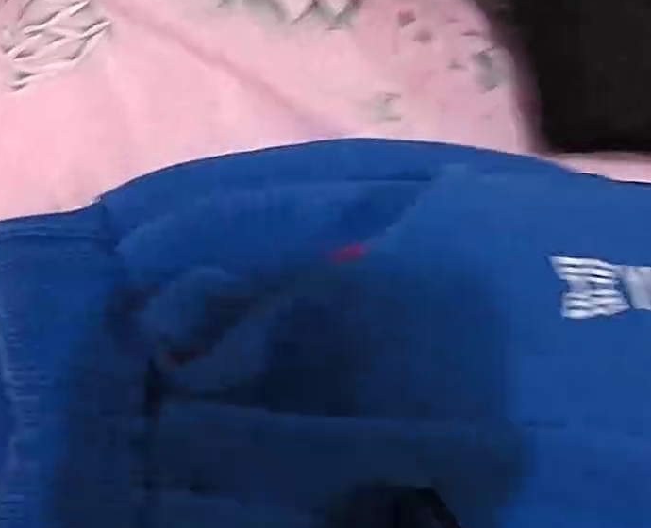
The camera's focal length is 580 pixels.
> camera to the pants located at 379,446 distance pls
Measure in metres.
Close to 0.110m.
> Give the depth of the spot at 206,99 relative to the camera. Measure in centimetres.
Depth: 19.5cm.
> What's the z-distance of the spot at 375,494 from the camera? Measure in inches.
4.2in, roughly.
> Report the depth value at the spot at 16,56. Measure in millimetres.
205mm or so.
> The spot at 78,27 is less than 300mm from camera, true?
Yes
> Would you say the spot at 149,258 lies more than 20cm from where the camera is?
No
